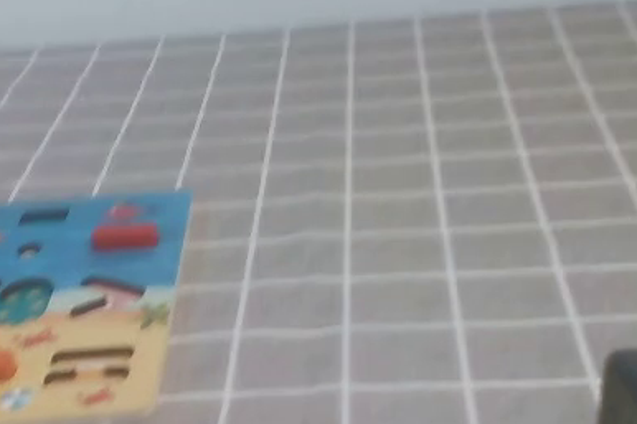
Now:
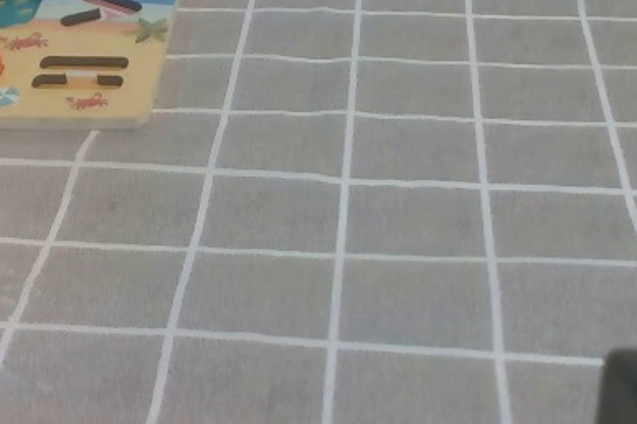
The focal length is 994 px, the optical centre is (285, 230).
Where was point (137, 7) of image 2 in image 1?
[141, 291]
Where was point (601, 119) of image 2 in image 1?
[583, 375]
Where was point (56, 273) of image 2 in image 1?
out of view
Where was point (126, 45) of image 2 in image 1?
[131, 332]
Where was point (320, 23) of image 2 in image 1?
[312, 293]
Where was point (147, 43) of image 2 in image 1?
[152, 328]
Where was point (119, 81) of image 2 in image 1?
[126, 371]
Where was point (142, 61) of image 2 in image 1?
[147, 348]
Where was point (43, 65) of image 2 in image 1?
[54, 360]
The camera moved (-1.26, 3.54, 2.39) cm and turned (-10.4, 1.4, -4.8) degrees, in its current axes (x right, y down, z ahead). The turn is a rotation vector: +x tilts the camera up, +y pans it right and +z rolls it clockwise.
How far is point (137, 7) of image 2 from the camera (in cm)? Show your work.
In image 1: (141, 291)
Lens distortion: small
With the camera's turn undone = (141, 291) rotated by (10.4, -1.4, 4.8) degrees = (118, 97)
Shift in y = 97 - 7 = 90 px
Pixels from centre = 97 - 230 = -133 px
Depth = (focal length × move down - pixels from centre × move ahead) / shift = (994 × 3.54 - (-133) × 2.39) / 90 = (3518.76 - (-317.87)) / 90 = 3836.63 / 90 = 42.6 cm
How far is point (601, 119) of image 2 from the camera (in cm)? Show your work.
In image 1: (583, 375)
Lens distortion: small
With the camera's turn undone = (583, 375) rotated by (10.4, -1.4, 4.8) degrees = (548, 216)
Shift in y = 216 - 119 = 97 px
Pixels from centre = 216 - 230 = -14 px
Depth = (focal length × move down - pixels from centre × move ahead) / shift = (994 × 3.54 - (-14) × 2.39) / 97 = (3518.76 - (-33.46)) / 97 = 3552.22 / 97 = 36.6 cm
